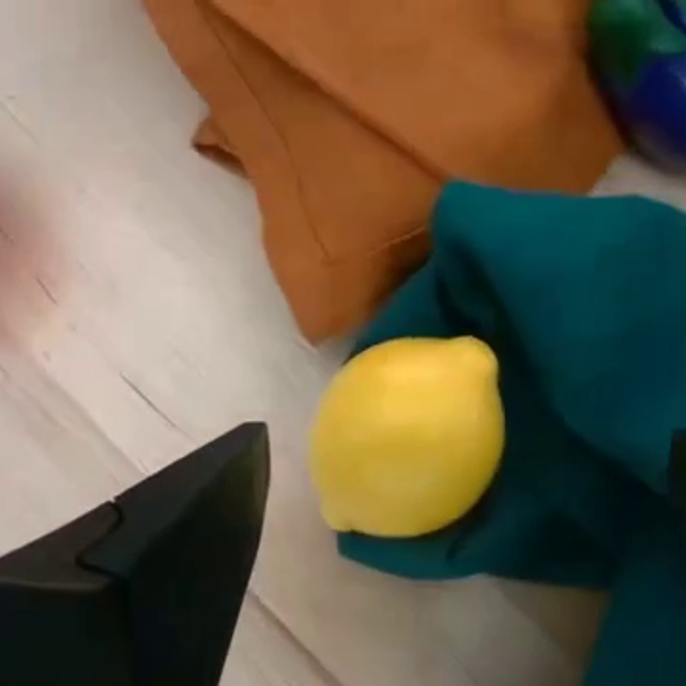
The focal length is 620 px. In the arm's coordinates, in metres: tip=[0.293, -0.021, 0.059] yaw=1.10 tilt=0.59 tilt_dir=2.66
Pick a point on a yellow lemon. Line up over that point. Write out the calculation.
Yellow lemon: pixel (408, 427)
Spot straight below the gripper: (456, 461)
Offset right in the image ≈ -0.010 m
Offset up in the image ≈ 0.007 m
Image right, in the arm's axes = (cos(yaw), sin(yaw)) = (cos(1.10), sin(1.10)) = (0.454, 0.891)
Image up, in the arm's axes = (-sin(yaw), cos(yaw)) = (-0.891, 0.454)
Move = offset right * image right + offset up * image up = -0.010 * (0.454, 0.891) + 0.007 * (-0.891, 0.454) = (-0.011, -0.006) m
Target = tip + move = (0.293, -0.021) + (-0.011, -0.006) = (0.282, -0.027) m
Distance to move = sqrt((-0.011)^2 + (-0.006)^2) = 0.013 m
Lined up before moving (within 0.02 m)? 0.013 < 0.02, so yes
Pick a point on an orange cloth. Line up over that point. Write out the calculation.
Orange cloth: pixel (387, 96)
Spot straight below the gripper: (456, 461)
Offset right in the image ≈ -0.015 m
Offset up in the image ≈ 0.091 m
Image right, in the arm's axes = (cos(yaw), sin(yaw)) = (cos(1.10), sin(1.10)) = (0.454, 0.891)
Image up, in the arm's axes = (-sin(yaw), cos(yaw)) = (-0.891, 0.454)
Move = offset right * image right + offset up * image up = -0.015 * (0.454, 0.891) + 0.091 * (-0.891, 0.454) = (-0.088, 0.028) m
Target = tip + move = (0.293, -0.021) + (-0.088, 0.028) = (0.205, 0.007) m
Distance to move = sqrt((-0.088)^2 + 0.028^2) = 0.092 m
Lined up before moving (within 0.02 m)? 0.092 >= 0.02, so no
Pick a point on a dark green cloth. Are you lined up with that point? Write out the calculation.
Dark green cloth: pixel (660, 334)
Spot straight below the gripper: (456, 461)
Offset right in the image ≈ 0.043 m
Offset up in the image ≈ 0.026 m
Image right, in the arm's axes = (cos(yaw), sin(yaw)) = (cos(1.10), sin(1.10)) = (0.454, 0.891)
Image up, in the arm's axes = (-sin(yaw), cos(yaw)) = (-0.891, 0.454)
Move = offset right * image right + offset up * image up = 0.043 * (0.454, 0.891) + 0.026 * (-0.891, 0.454) = (-0.004, 0.050) m
Target = tip + move = (0.293, -0.021) + (-0.004, 0.050) = (0.289, 0.029) m
Distance to move = sqrt((-0.004)^2 + 0.050^2) = 0.050 m
Lined up (within 0.02 m)? 0.050 >= 0.02, so no
